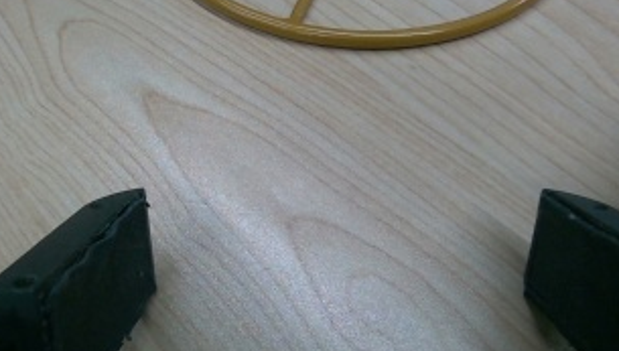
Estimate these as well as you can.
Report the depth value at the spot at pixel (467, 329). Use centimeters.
The distance between the lens and the spot at pixel (467, 329) is 9.4 centimeters.
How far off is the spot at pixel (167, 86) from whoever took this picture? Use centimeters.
The distance from the camera to the spot at pixel (167, 86) is 12.6 centimeters.
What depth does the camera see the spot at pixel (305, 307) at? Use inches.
The spot at pixel (305, 307) has a depth from the camera of 3.8 inches.
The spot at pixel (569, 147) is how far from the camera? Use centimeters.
The spot at pixel (569, 147) has a depth from the camera of 11.7 centimeters.
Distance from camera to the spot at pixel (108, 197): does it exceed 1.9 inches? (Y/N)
Y
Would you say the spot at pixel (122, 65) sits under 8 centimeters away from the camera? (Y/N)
N
